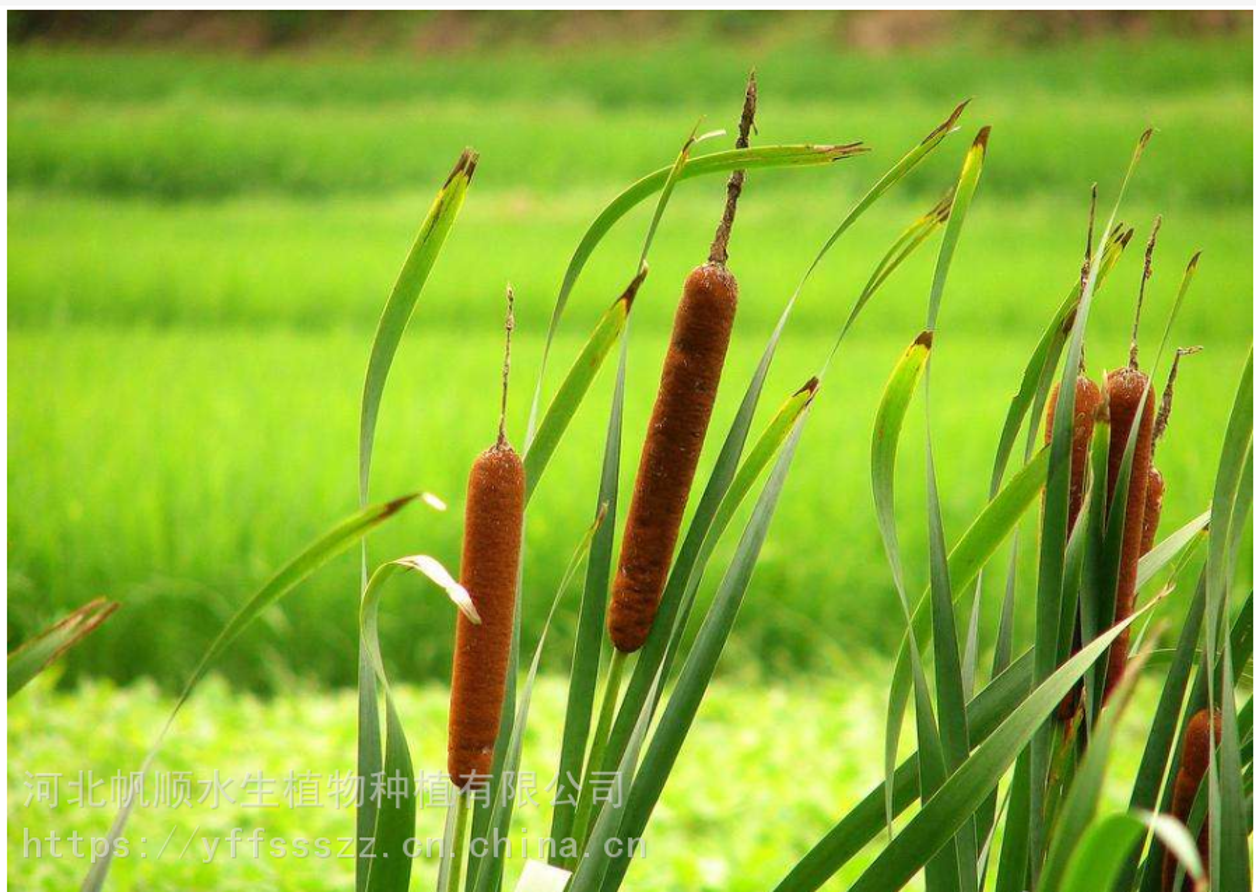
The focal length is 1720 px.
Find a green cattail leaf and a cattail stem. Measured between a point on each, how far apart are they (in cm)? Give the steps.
Green cattail leaf: pixel (1058, 538), depth ≈ 72.6 cm
Cattail stem: pixel (596, 752), depth ≈ 76.3 cm
Gap across the image ≈ 21.8 cm
Depth gap = 76.3 − 72.6 = 3.7 cm
Straight-line distance = √(gap across the image² + depth gap²) = √(21.8² + 3.7²) = 22.1 cm
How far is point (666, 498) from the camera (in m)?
0.756
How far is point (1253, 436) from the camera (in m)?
0.700
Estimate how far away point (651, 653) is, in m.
0.771
